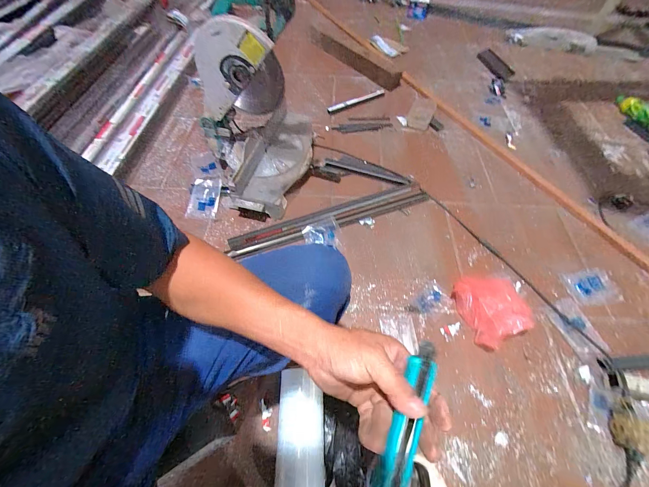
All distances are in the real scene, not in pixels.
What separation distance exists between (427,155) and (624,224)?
69.6 cm

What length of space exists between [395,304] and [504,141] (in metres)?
0.914

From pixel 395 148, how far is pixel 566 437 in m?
0.996

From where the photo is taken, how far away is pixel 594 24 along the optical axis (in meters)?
1.671

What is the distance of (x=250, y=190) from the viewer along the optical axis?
0.893m

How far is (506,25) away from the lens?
5.859 ft

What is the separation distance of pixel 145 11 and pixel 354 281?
6.481ft

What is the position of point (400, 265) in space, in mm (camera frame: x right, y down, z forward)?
(233, 67, 851)

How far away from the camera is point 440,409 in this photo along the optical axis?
0.264 meters

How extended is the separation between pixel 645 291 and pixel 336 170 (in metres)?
1.015

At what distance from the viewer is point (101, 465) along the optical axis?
0.315m

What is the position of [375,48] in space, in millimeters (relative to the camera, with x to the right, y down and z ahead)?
(282, -1072, 1524)

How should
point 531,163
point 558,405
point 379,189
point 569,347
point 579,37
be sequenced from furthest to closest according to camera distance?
1. point 579,37
2. point 531,163
3. point 379,189
4. point 569,347
5. point 558,405

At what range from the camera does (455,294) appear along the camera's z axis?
784 mm

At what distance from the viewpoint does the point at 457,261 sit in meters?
0.846

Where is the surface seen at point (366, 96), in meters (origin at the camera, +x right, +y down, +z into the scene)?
(0.194, -0.673, 1.269)

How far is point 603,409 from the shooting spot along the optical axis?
2.135ft

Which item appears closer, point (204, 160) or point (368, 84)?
point (204, 160)

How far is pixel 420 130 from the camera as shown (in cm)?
117.9

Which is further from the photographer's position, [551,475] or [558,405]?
[558,405]

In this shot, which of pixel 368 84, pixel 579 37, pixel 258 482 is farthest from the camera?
pixel 579 37

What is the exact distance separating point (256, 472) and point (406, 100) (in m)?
1.415

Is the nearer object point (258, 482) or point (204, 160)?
point (258, 482)
